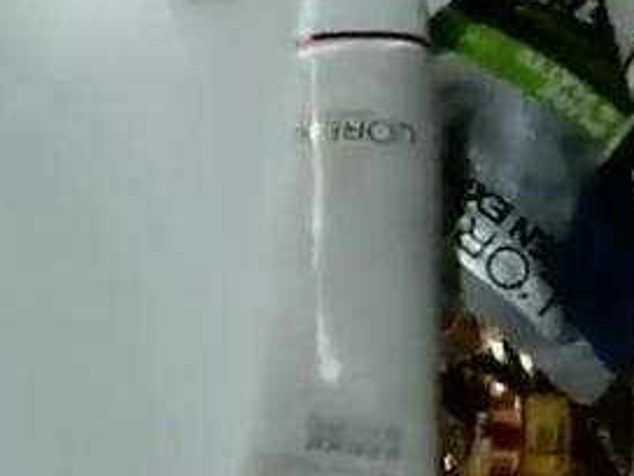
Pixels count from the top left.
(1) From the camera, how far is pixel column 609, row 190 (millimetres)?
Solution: 128 mm
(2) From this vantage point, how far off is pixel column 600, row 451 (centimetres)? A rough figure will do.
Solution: 11 cm
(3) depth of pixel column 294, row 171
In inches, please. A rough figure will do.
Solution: 5 in
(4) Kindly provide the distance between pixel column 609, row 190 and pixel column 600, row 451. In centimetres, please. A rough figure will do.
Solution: 7 cm
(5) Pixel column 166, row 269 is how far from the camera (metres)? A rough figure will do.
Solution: 0.16 m
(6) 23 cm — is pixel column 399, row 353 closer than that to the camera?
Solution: yes
